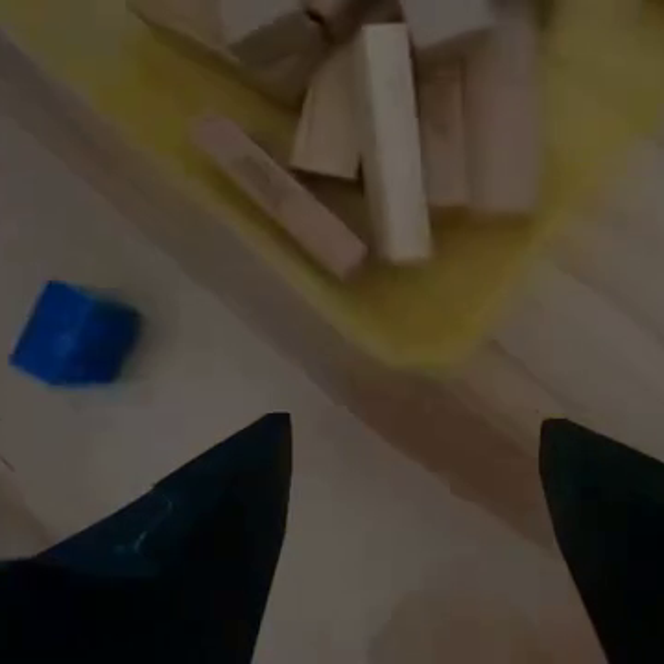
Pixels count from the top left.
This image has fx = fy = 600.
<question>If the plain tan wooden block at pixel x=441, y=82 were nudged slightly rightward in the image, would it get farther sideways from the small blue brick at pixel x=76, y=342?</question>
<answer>Yes</answer>
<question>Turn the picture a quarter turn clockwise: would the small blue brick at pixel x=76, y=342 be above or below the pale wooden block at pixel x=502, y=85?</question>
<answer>Above</answer>
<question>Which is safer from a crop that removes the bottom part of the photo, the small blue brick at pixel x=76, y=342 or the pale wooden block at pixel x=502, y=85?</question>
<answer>The pale wooden block</answer>
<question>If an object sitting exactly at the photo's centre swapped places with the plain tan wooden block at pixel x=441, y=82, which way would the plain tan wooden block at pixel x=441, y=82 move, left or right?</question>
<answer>Left</answer>
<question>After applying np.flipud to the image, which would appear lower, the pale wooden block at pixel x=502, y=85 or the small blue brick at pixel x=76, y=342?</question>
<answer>The pale wooden block</answer>
